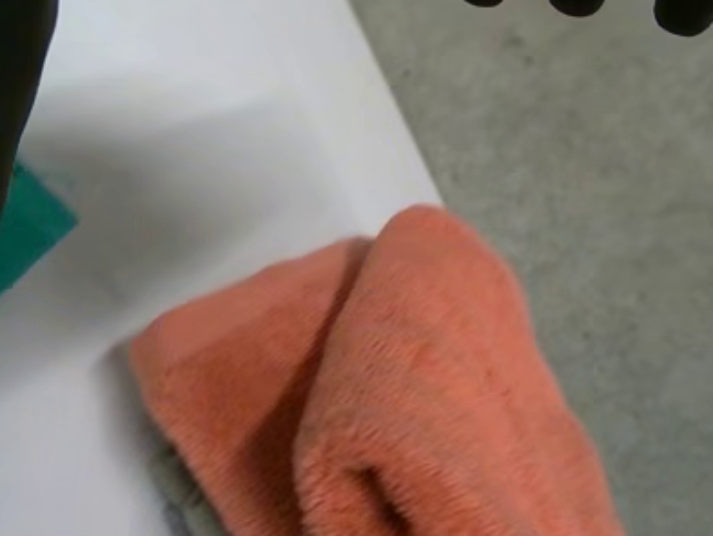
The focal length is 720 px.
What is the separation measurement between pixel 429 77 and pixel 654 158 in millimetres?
188

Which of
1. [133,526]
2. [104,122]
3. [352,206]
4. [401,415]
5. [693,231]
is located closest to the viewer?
[401,415]

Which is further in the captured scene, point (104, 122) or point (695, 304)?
point (695, 304)

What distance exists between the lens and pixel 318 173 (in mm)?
421

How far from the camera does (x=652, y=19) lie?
515 mm

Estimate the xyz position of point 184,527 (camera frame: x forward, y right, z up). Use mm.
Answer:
(247, -59, -89)

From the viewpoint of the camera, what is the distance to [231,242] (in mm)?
323

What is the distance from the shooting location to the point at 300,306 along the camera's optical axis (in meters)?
0.27

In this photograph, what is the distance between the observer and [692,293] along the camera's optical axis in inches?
23.01

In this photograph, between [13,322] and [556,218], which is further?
[556,218]

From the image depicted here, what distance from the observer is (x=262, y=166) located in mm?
369

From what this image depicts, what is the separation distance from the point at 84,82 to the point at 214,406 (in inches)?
5.54

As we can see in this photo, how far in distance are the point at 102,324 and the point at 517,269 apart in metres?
0.44

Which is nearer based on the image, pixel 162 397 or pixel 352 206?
pixel 162 397

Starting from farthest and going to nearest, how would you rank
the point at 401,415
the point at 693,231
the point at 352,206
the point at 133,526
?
1. the point at 693,231
2. the point at 352,206
3. the point at 133,526
4. the point at 401,415

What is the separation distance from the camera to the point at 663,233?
0.57 meters

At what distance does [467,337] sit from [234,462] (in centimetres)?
9.6

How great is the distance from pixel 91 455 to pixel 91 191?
0.09m

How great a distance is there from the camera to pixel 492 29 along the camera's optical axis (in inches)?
21.74

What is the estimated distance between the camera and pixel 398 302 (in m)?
0.25

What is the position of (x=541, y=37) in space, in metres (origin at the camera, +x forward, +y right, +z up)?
(0.544, 0.142, 0.177)

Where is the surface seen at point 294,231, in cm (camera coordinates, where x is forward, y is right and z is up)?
(37.5, -3.2, 1.9)

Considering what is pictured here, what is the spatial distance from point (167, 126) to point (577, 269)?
1.336ft
